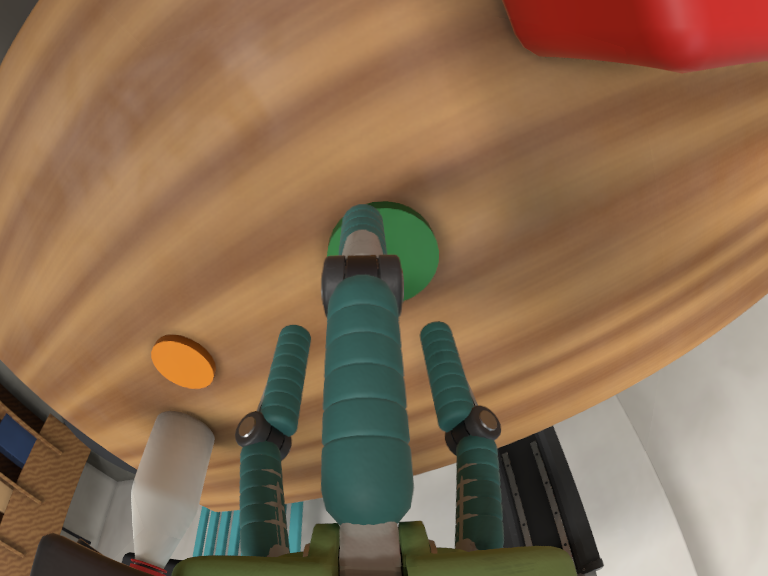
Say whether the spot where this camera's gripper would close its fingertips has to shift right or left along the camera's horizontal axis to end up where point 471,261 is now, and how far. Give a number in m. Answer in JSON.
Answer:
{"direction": "right", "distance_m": 0.050}

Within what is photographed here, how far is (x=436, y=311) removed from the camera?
18.6 centimetres

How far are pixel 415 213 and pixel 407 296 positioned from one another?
4.1cm

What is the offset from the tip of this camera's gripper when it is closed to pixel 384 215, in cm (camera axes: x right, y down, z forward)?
(0.7, -4.1, 1.2)

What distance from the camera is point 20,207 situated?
5.00 inches

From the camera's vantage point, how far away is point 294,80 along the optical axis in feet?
0.38

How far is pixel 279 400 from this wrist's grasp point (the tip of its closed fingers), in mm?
43

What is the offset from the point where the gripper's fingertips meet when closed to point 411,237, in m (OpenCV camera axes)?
(0.019, -0.033, 0.018)

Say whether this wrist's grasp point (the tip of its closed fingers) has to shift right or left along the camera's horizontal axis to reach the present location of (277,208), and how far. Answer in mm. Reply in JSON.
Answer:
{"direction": "left", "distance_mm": 39}

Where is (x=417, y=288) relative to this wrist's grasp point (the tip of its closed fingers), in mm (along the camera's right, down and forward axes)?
(23, -11, 34)

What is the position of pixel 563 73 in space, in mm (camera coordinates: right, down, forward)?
(75, -89, 116)

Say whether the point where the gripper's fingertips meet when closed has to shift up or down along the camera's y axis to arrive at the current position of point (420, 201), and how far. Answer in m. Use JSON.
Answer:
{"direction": "up", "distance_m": 0.049}

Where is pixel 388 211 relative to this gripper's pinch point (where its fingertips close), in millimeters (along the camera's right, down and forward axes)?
(9, -43, 11)

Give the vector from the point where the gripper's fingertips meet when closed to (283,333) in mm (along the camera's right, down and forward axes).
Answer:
(-34, 7, 10)

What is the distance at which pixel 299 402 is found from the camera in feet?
0.40

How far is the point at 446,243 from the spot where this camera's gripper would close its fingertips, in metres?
0.06

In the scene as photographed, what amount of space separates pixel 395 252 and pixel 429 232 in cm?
1.7

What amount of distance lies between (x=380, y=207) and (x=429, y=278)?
0.137 feet

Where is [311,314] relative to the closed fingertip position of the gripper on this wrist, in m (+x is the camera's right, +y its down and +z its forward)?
(-0.031, 0.002, 0.050)

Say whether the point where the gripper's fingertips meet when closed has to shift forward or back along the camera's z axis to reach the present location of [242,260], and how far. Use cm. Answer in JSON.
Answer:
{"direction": "forward", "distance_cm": 2.9}
